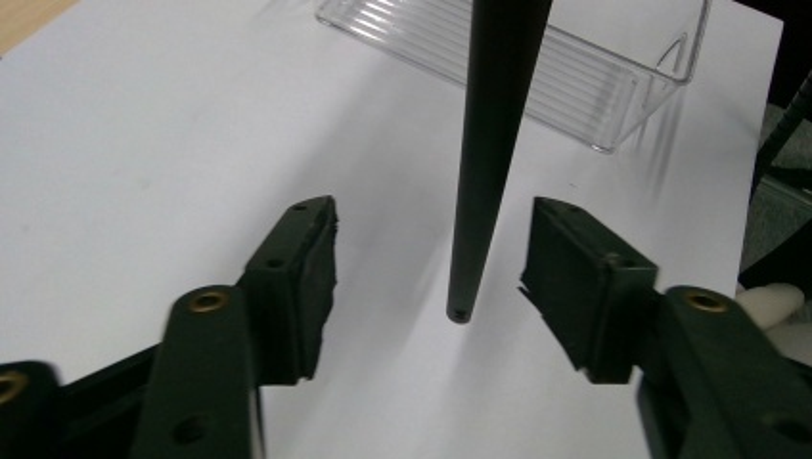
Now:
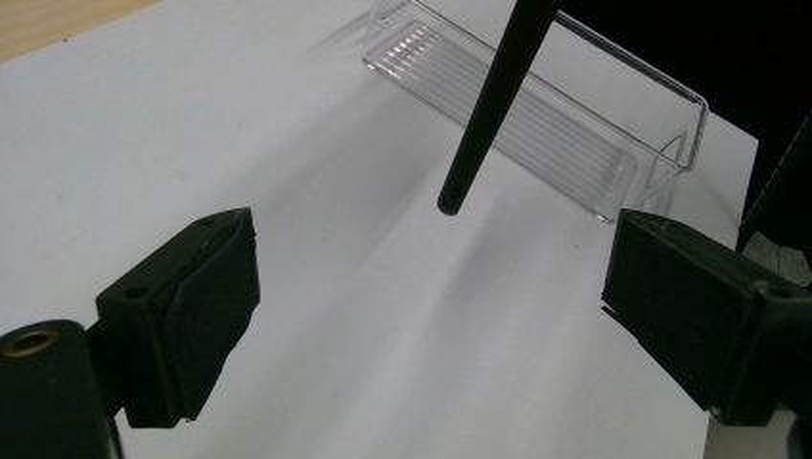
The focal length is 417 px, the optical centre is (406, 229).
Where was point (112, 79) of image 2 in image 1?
[54, 93]
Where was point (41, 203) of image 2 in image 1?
[10, 239]
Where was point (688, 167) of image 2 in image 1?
[686, 79]
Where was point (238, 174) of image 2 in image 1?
[202, 172]
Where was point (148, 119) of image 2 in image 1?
[100, 130]
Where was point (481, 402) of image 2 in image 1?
[483, 367]
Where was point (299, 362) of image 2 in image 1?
hidden
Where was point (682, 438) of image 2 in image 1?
hidden
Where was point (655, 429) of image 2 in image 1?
hidden
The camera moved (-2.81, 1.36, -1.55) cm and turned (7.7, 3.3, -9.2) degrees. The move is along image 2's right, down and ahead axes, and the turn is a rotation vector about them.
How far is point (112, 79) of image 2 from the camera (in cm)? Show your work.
Match in image 1: (54, 93)
Lens distortion: small
Corrected for the turn = (54, 93) rotated by (-7.7, -3.3, 9.2) degrees = (50, 92)
Parallax in x = 50 − 112 = -62 px
Pixels from centre = 50 − 406 = -356 px
Depth = (focal length × move right − pixels from centre × move ahead) ÷ parallax = (417 × (-2.81) − (-356) × (-1.55)) ÷ (-62) = (-1171.77 − 551.8) ÷ (-62) = -1723.57 ÷ (-62) = 27.8 cm
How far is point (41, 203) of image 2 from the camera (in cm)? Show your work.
Match in image 1: (10, 239)
Lens distortion: small
Corrected for the turn = (10, 239) rotated by (-7.7, -3.3, 9.2) degrees = (-40, 228)
Parallax in x = -40 − 41 = -81 px
Pixels from centre = -40 − 406 = -446 px
Depth = (focal length × move right − pixels from centre × move ahead) ÷ parallax = (417 × (-2.81) − (-446) × (-1.55)) ÷ (-81) = (-1171.77 − 691.3) ÷ (-81) = -1863.07 ÷ (-81) = 23.0 cm
